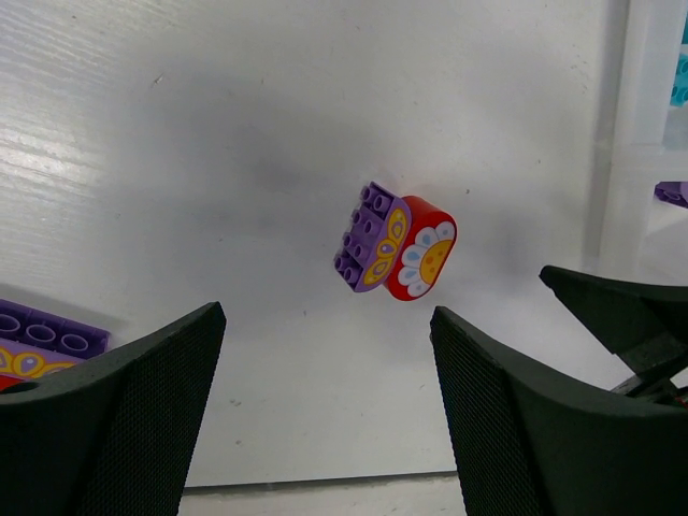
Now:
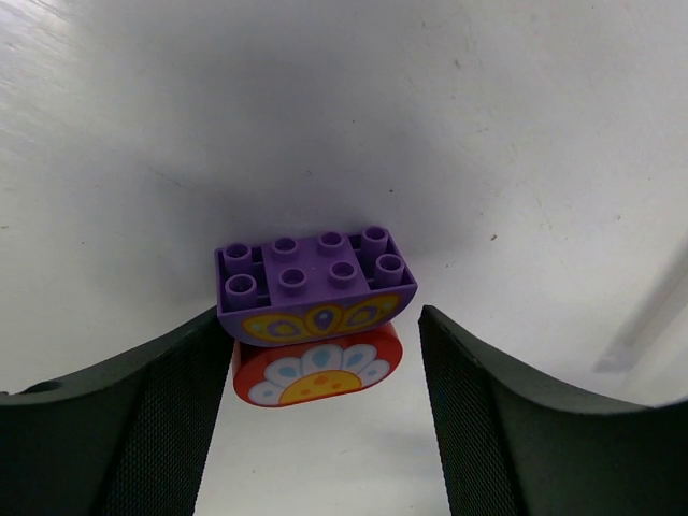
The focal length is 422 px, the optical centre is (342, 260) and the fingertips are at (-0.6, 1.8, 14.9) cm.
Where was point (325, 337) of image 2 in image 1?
[398, 250]
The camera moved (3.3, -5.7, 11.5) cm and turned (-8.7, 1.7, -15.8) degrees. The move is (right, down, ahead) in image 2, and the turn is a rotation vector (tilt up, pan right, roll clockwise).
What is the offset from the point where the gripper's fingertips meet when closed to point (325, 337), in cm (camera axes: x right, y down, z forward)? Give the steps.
Same point in image 1: (398, 250)
Lens distortion: small
Without the rotation = (398, 250) rotated by (8.7, -1.7, 15.8) degrees = (396, 200)
Parallax in y = 200 − 337 = -137 px
Pixels from centre = 200 − 260 = -60 px
Depth = (focal length × move down − pixels from centre × move ahead) / parallax = (422 × (-5.7) − (-60) × 11.5) / (-137) = (-2405.4 − (-690)) / (-137) = -1715.4 / (-137) = 12.5 cm
Right of the camera = (x − centre x) × depth / focal length = (325 − 342) × 12.5 / 422 = -0.5 cm
Down from the camera = (y − centre y) × depth / focal length = (337 − 260) × 12.5 / 422 = 2.3 cm
From the fingertips = (right, down, depth) − fingertips = (-0.5, 2.3, 12.5) − (-0.6, 1.8, 14.9) = (0.1, 0.5, -2.4) cm
Would closing now pinch that exact spot? maybe
